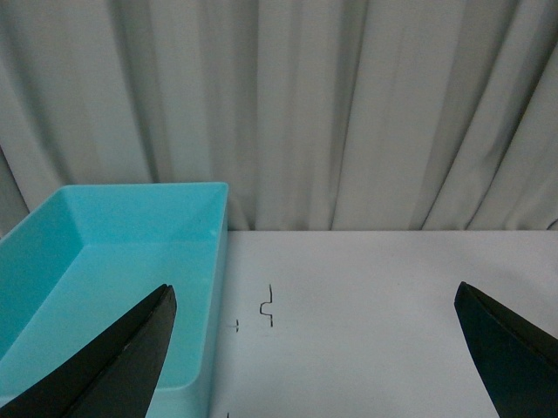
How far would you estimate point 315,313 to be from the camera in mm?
433

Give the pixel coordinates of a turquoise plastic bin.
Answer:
[131, 261]

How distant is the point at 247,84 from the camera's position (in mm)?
457

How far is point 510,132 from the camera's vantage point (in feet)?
1.640

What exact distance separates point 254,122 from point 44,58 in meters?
0.271

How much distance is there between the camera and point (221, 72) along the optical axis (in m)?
0.441

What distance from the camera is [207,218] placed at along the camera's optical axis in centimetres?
52.6

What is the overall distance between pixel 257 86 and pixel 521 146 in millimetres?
382

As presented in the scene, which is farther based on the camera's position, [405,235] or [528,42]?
[405,235]

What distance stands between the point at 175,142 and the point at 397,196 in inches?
13.52

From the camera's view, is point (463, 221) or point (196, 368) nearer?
point (196, 368)

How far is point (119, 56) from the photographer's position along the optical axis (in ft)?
1.357

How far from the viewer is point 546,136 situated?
0.478 m

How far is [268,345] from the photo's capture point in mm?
393

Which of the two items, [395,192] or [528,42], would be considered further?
[395,192]

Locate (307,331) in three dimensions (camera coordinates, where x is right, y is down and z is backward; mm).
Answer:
(34, 139, -411)

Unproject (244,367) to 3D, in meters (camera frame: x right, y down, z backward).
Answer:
(-0.036, 0.163, -0.370)

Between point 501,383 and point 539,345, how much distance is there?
0.052ft
